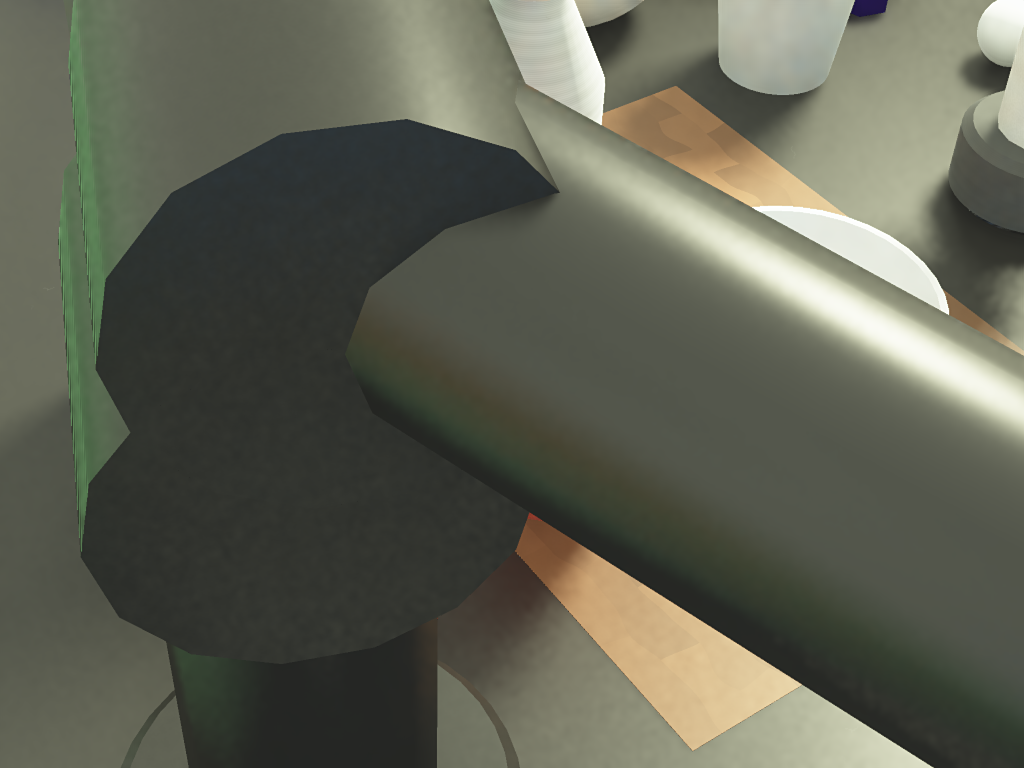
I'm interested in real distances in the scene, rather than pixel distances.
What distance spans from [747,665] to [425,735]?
0.505 ft

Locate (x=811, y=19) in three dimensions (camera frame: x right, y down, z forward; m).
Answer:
(0.136, -0.165, 0.747)

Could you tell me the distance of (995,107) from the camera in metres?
0.717

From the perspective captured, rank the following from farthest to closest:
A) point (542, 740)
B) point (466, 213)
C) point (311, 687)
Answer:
1. point (542, 740)
2. point (311, 687)
3. point (466, 213)

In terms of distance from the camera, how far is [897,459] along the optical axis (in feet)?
0.825

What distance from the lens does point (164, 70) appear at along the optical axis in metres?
0.278

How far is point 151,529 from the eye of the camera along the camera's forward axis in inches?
12.01

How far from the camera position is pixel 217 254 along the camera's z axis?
0.870 ft

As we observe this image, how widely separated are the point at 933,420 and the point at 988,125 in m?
0.489

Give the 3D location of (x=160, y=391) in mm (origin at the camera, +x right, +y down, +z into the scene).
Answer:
(-60, 1, 282)

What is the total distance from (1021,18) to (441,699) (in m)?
0.477

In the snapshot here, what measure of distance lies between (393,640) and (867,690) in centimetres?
14.3

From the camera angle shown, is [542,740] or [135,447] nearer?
[135,447]

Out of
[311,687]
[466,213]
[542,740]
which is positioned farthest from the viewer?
[542,740]

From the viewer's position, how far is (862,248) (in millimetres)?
665

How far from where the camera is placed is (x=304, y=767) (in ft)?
1.293

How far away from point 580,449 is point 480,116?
57 millimetres

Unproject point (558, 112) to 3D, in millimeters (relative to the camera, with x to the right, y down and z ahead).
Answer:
(8, -48, 293)

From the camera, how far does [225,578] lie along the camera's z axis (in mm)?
319

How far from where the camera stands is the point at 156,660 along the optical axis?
53.3 cm

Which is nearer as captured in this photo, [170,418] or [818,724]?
[170,418]

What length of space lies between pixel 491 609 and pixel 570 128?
11.48 inches
